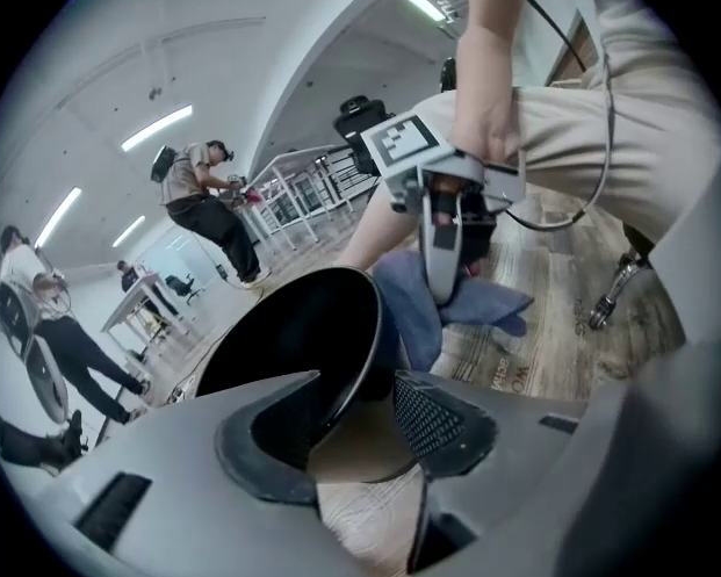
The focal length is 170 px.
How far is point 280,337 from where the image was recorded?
20.2 cm

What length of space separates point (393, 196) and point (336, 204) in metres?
2.829

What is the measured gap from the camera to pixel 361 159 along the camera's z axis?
1.605 meters

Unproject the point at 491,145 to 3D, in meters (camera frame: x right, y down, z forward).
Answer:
(0.135, -0.147, 0.125)

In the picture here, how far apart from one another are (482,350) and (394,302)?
0.259 m

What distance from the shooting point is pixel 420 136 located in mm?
120

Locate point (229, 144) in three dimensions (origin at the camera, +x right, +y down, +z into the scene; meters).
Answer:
(-3.105, -3.409, 2.851)

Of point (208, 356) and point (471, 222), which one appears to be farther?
point (208, 356)

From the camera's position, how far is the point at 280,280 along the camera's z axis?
1174mm

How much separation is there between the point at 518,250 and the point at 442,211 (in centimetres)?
50.8

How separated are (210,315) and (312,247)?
4.021ft

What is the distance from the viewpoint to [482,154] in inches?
4.97

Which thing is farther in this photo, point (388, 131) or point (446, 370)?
point (446, 370)

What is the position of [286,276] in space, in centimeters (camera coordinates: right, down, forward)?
(-52.2, -8.1, 117.6)

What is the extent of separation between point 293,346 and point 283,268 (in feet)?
4.330

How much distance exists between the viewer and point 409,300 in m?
0.153

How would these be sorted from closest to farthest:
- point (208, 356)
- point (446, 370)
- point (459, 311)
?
point (459, 311), point (446, 370), point (208, 356)

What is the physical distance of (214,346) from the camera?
32.36 inches

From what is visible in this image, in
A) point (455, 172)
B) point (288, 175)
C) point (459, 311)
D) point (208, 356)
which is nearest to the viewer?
point (455, 172)

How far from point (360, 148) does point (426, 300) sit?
2.005 meters

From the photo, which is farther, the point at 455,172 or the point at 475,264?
the point at 475,264

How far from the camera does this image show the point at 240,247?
1.238 m

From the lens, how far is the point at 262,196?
1.450 metres
